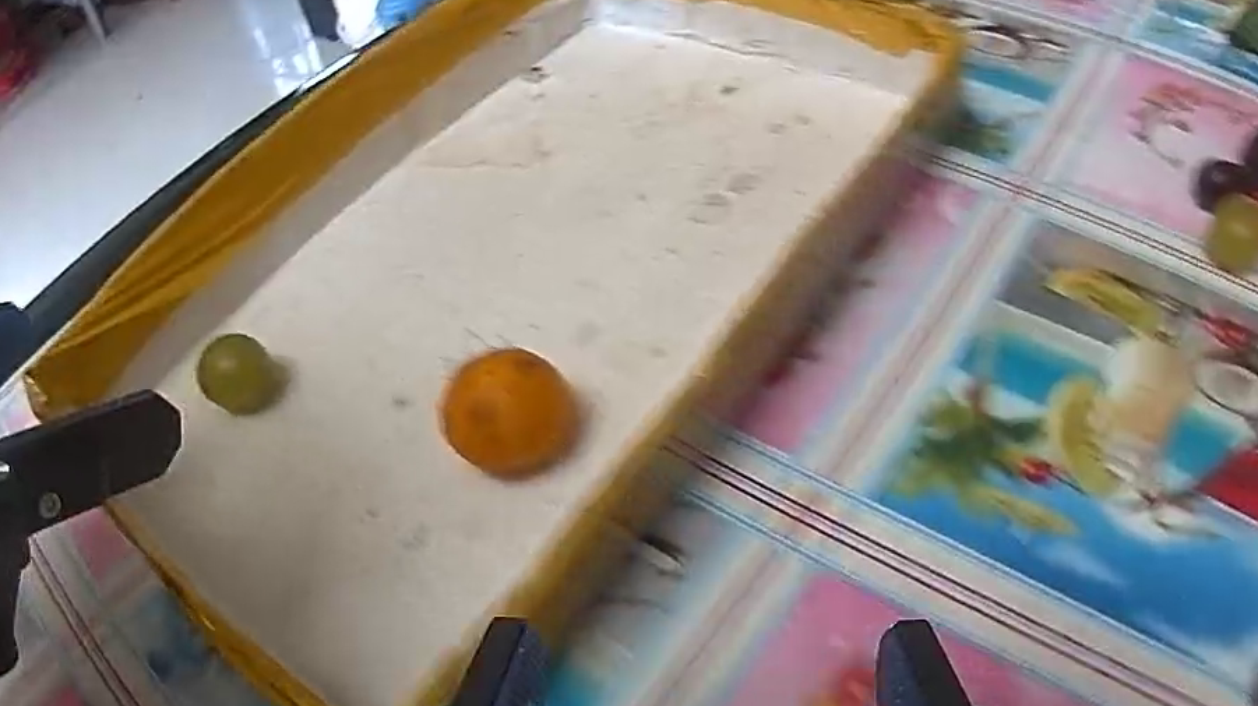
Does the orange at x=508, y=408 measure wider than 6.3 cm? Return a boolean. False
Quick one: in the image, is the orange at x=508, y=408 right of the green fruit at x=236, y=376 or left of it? Right.
